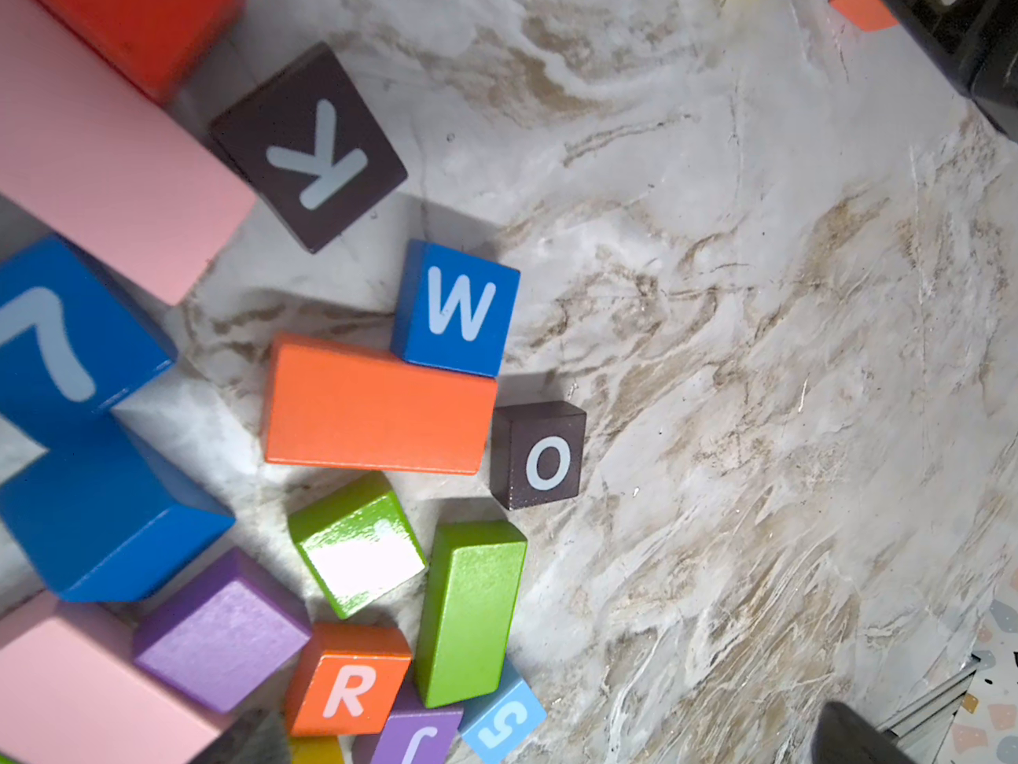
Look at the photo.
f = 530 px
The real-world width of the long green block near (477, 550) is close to 32mm.
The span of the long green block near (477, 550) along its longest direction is 62mm.
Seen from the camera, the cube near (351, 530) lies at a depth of 148mm.
